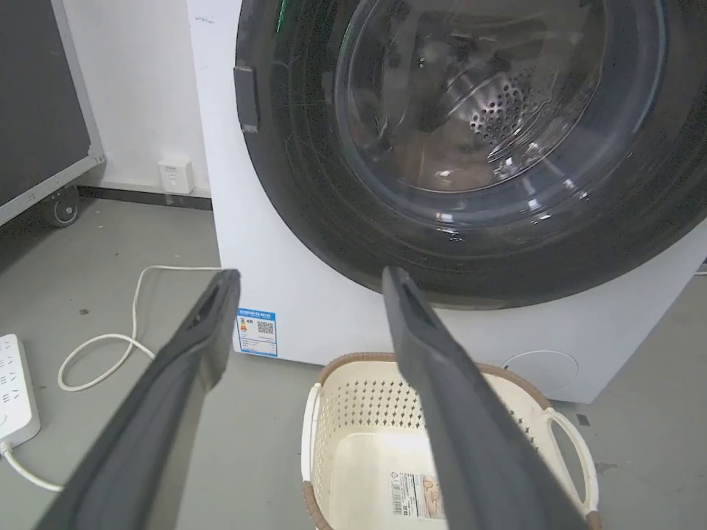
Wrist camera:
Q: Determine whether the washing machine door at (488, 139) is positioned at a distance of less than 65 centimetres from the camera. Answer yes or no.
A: yes
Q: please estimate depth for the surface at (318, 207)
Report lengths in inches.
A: 16.5 inches
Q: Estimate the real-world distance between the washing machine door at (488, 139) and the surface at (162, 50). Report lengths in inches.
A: 34.4 inches
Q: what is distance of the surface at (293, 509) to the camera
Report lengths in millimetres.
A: 481 millimetres
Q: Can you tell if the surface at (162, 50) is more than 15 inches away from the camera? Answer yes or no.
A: yes
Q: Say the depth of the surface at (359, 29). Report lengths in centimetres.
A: 35.4 centimetres
